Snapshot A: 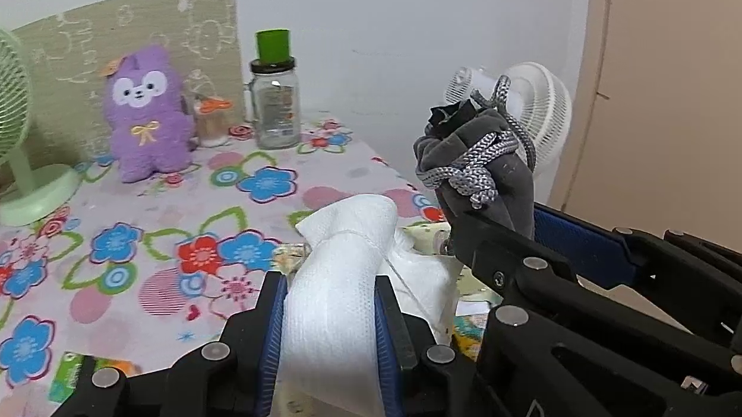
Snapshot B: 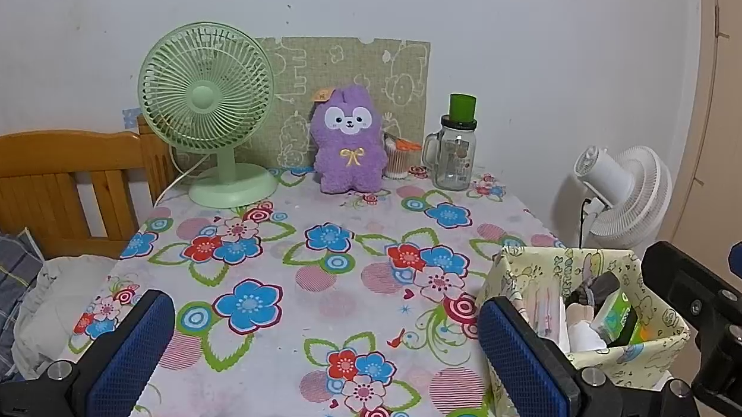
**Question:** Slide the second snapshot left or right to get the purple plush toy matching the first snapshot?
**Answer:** Left

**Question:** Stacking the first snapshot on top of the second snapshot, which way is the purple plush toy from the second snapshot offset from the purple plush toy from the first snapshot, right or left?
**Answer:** Right

